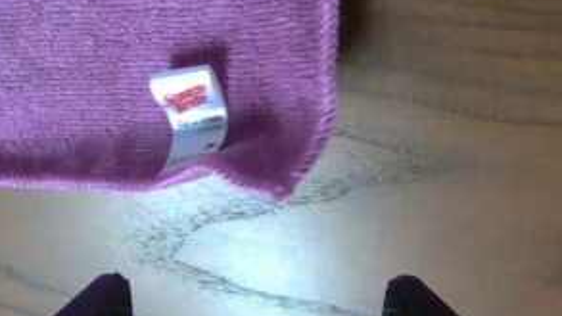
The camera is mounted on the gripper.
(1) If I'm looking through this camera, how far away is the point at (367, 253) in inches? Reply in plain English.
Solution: It's roughly 8.3in from the lens.
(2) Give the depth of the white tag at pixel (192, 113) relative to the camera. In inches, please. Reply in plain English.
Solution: Roughly 7.6in from the viewpoint.
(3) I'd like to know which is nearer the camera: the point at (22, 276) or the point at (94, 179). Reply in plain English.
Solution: The point at (94, 179) sits closer.
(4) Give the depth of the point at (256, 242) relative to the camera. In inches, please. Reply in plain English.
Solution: Depth: 8.5in.
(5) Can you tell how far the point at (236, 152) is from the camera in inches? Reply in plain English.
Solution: The point at (236, 152) sits about 7.5in away.
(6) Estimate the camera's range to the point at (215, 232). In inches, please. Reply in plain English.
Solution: 8.6in, roughly.
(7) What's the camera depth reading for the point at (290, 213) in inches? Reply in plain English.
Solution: Looks like 8.3in.
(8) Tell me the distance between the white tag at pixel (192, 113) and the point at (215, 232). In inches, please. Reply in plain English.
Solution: ~1.9in
